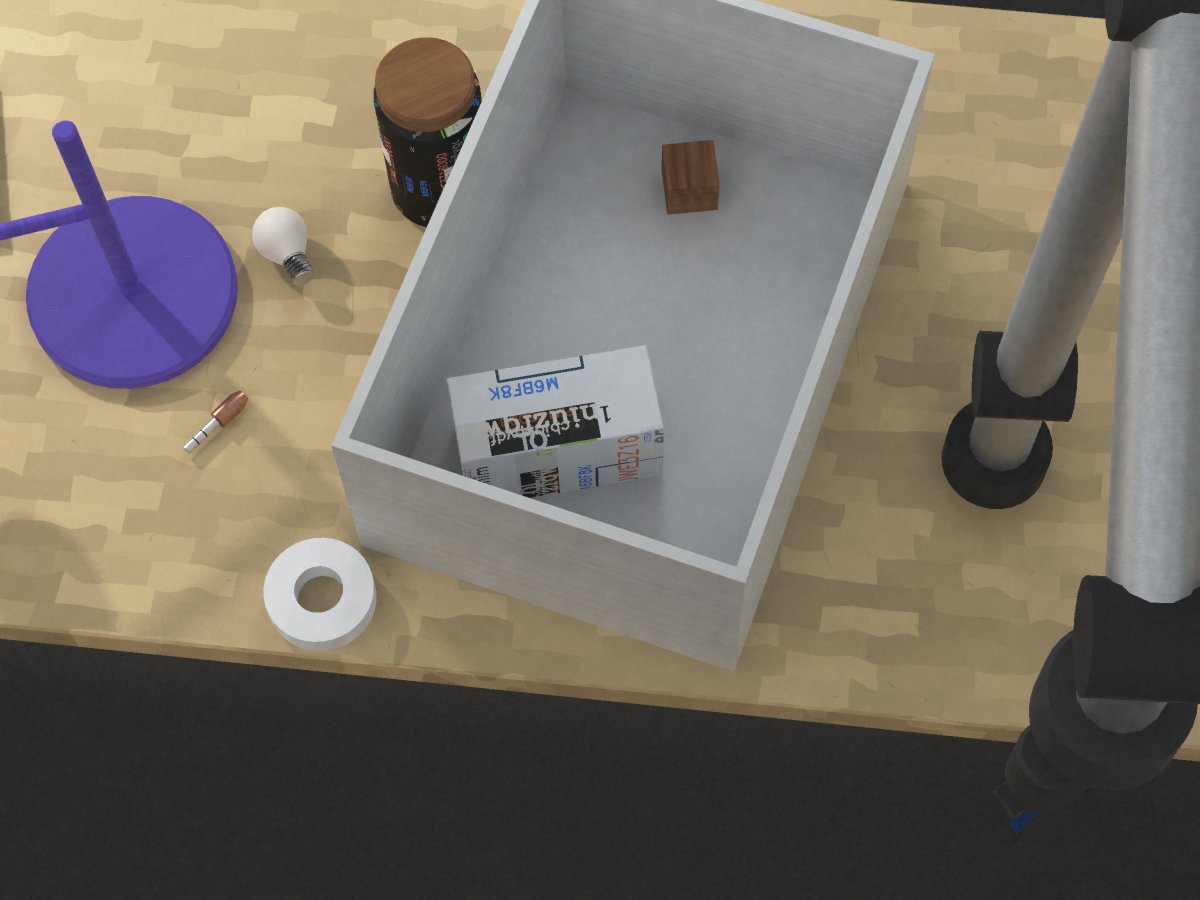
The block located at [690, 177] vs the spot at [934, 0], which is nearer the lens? Out of the block located at [690, 177] and the spot at [934, 0], closest to the camera is the block located at [690, 177].
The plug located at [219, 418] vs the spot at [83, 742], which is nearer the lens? Out of the plug located at [219, 418] and the spot at [83, 742], closest to the camera is the plug located at [219, 418].
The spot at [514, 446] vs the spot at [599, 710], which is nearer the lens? Out of the spot at [514, 446] and the spot at [599, 710], closest to the camera is the spot at [514, 446].
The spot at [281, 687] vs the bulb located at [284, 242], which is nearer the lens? Out of the spot at [281, 687] and the bulb located at [284, 242], closest to the camera is the bulb located at [284, 242].
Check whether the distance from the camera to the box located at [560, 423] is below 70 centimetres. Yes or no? no
